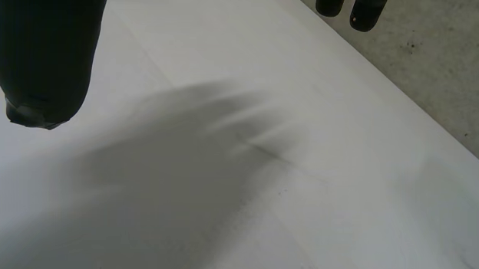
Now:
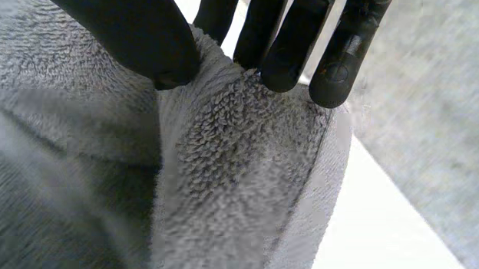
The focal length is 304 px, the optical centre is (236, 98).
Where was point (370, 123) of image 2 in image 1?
[422, 81]
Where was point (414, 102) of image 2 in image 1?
[467, 53]
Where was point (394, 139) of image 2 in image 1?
[449, 92]
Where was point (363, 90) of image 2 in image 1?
[412, 49]
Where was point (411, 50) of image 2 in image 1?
[459, 3]
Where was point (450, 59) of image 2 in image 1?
out of view
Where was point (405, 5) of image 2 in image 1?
out of view
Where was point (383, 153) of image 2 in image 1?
[439, 108]
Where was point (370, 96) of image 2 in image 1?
[419, 55]
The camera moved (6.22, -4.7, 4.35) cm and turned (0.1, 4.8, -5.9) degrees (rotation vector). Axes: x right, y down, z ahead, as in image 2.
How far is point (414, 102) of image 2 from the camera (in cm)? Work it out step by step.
Match in image 1: (467, 53)
Lens distortion: small
With the camera's turn undone = (467, 53) rotated by (-0.1, -4.8, 5.9) degrees = (432, 77)
Shift in y = 77 - 102 = -25 px
Pixels from centre = 77 - 98 = -21 px
Depth = (focal length · move down - pixels from centre · move ahead) / shift = (304 · (-4.7) - (-21) · 4.35) / (-25) = (-1428.8 - (-91.35)) / (-25) = -1337.45 / (-25) = 53.5 cm
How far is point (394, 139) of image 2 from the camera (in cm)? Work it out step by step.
Match in image 1: (449, 92)
Lens distortion: small
With the camera's turn undone = (449, 92) rotated by (-0.1, -4.8, 5.9) degrees = (413, 112)
Shift in y = 112 - 139 = -27 px
Pixels from centre = 112 - 98 = 14 px
Depth = (focal length · move down - pixels from centre · move ahead) / shift = (304 · (-4.7) - 14 · 4.35) / (-27) = (-1428.8 - 60.9) / (-27) = -1489.7 / (-27) = 55.2 cm
